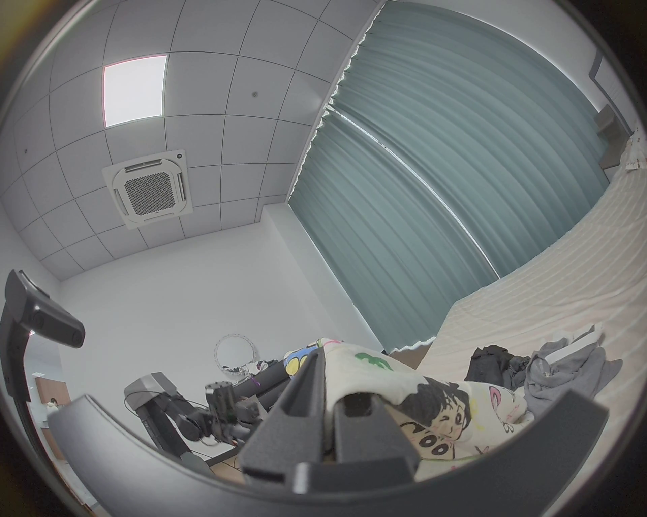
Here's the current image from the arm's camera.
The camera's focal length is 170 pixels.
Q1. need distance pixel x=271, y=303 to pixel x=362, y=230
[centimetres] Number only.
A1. 154

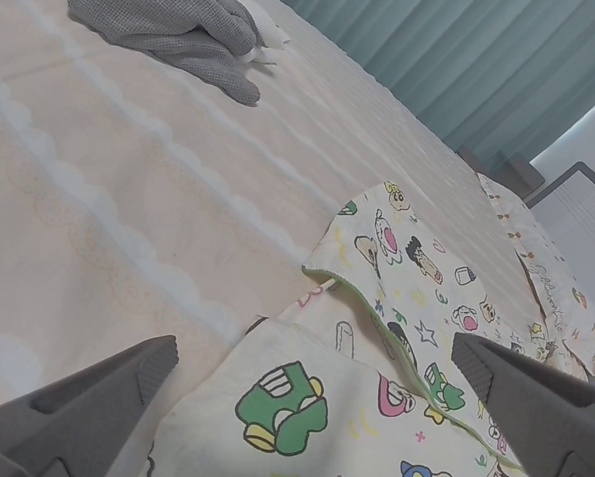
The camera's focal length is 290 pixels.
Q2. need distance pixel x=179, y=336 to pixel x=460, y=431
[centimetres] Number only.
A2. 22

